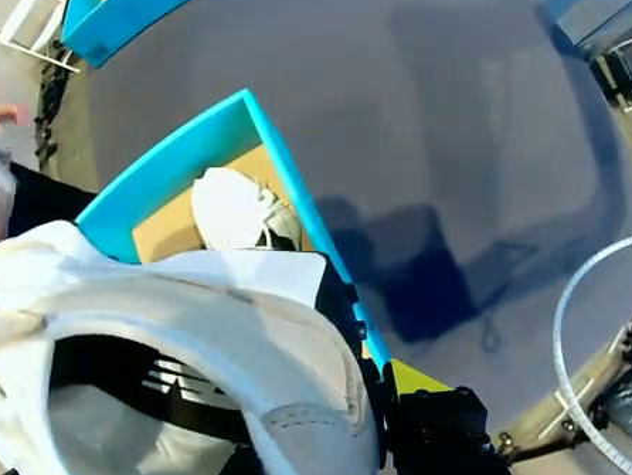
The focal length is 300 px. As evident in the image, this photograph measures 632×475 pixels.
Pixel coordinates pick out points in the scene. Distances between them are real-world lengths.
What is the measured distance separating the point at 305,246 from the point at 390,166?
0.16 metres

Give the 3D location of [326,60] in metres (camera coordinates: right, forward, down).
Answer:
(0.006, 0.406, -0.273)

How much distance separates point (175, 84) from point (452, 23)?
0.49 m

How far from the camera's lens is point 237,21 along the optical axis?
0.42 metres

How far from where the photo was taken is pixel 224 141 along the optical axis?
0.34 meters

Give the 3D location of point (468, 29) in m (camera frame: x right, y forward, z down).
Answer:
(0.248, 0.382, -0.374)

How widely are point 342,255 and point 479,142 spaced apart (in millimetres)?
266

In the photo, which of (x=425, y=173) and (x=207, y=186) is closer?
(x=207, y=186)

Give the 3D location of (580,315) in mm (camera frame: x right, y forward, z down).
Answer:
(459, 361, 138)

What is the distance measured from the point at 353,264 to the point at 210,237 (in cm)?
18.9

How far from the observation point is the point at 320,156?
40.5 centimetres

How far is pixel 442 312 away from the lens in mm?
388

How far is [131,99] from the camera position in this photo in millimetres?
441

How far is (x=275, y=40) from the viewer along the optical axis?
414 millimetres

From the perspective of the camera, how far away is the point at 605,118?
34.9 centimetres

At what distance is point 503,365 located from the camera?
376 mm

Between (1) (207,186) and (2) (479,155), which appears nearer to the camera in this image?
(1) (207,186)

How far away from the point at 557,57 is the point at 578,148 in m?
0.20

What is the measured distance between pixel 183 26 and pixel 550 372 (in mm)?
938

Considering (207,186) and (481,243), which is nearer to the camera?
(207,186)

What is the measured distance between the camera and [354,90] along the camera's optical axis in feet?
1.32
